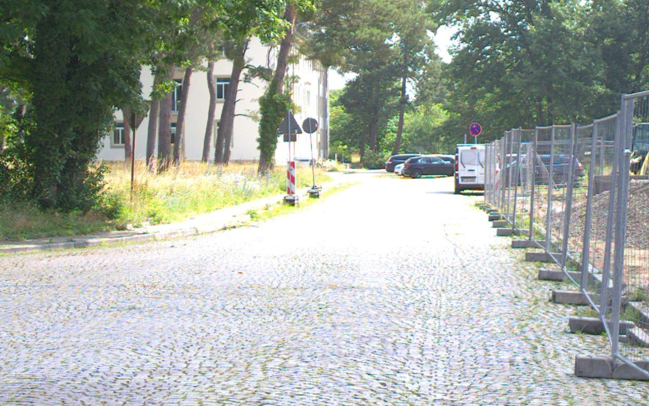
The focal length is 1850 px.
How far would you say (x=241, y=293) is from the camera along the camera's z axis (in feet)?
64.8

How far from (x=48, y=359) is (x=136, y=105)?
79.7ft

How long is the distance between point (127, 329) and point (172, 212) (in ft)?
82.5

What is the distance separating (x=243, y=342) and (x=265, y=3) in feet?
73.0

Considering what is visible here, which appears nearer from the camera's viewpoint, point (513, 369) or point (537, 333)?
point (513, 369)

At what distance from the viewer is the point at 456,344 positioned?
15.1 meters

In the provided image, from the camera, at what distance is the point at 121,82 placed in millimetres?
36930

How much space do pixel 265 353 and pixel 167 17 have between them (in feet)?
71.4

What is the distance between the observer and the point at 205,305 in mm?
18215

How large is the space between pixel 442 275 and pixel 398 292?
8.83 feet

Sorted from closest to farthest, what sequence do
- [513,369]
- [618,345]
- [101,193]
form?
[513,369], [618,345], [101,193]

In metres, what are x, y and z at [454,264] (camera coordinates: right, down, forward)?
(1.78, 0.83, 25.36)

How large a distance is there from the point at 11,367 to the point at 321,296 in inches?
270

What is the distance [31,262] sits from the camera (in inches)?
1020

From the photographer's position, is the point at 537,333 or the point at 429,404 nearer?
the point at 429,404

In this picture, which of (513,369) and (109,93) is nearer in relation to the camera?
(513,369)

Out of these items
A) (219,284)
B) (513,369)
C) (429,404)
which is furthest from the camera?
(219,284)

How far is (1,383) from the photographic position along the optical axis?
39.5 ft

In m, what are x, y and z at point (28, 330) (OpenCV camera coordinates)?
(-2.49, 1.06, 15.54)

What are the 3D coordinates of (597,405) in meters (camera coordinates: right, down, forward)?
(1.66, 1.23, 11.32)

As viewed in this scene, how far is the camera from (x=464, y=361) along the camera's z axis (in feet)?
45.3

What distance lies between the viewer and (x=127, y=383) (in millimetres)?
11872

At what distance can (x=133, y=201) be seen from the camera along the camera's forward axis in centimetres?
3847
